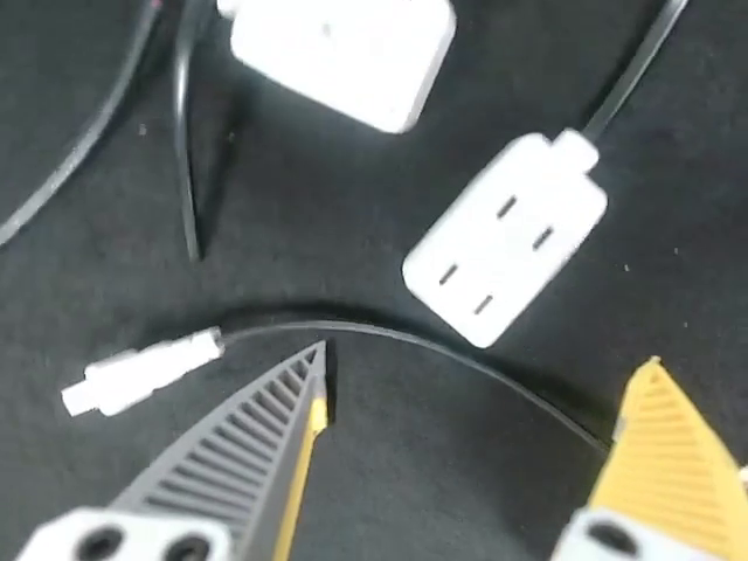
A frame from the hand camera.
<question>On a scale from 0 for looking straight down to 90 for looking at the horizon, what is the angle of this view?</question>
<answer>19°</answer>
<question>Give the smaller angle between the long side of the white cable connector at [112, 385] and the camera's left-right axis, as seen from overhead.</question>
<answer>26°</answer>
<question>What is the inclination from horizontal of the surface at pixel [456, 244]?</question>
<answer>12°</answer>
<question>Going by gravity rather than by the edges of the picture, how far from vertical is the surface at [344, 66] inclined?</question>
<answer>87°</answer>
